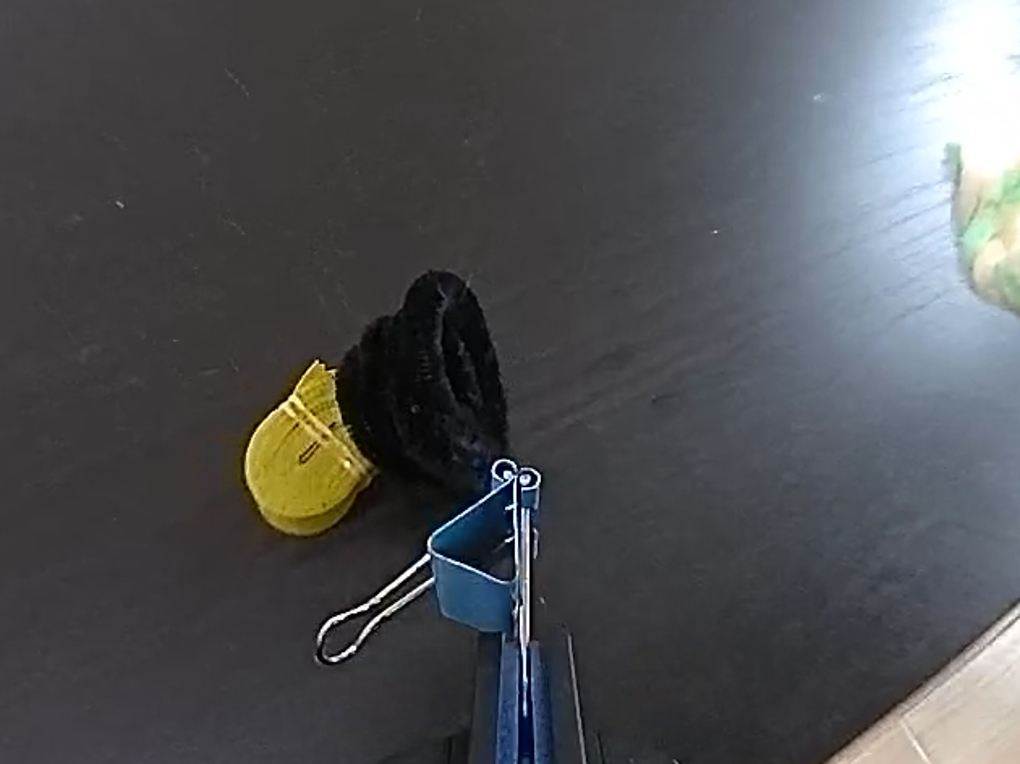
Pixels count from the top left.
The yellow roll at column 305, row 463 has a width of 22 millimeters.
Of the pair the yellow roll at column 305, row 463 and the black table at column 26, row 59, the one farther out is the black table.
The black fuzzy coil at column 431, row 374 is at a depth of 162 millimeters.
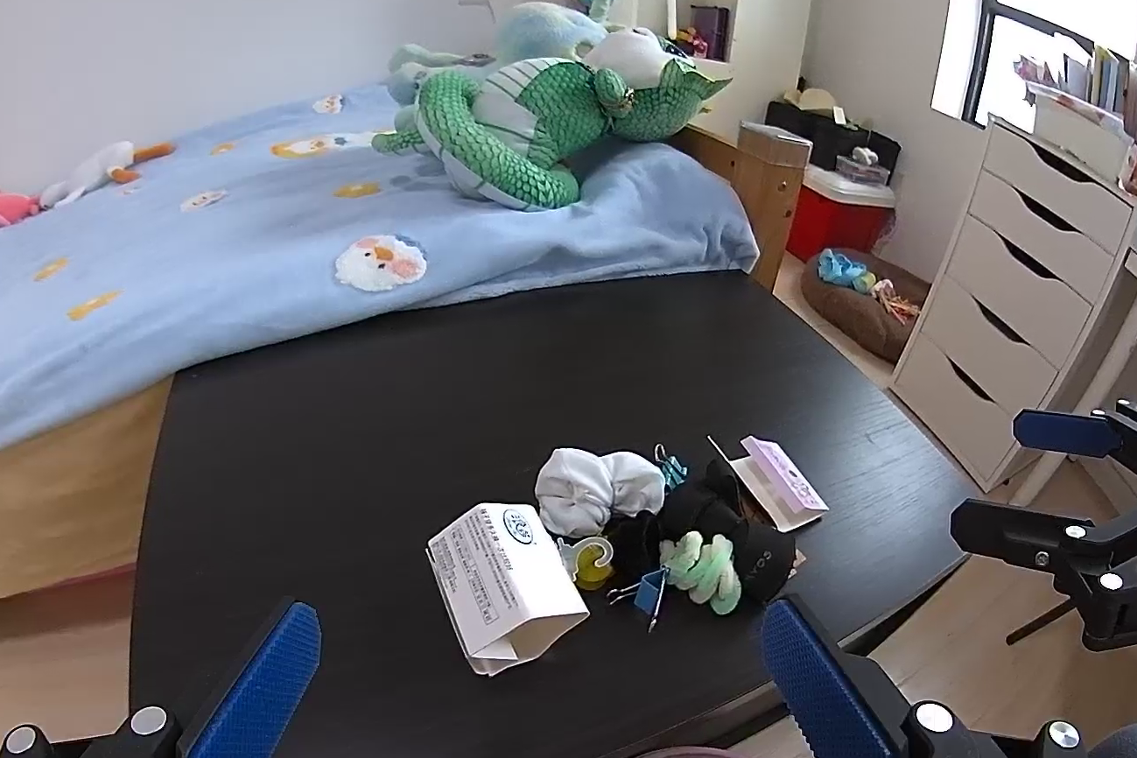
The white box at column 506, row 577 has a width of 57 millimeters.
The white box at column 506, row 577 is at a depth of 223 millimeters.
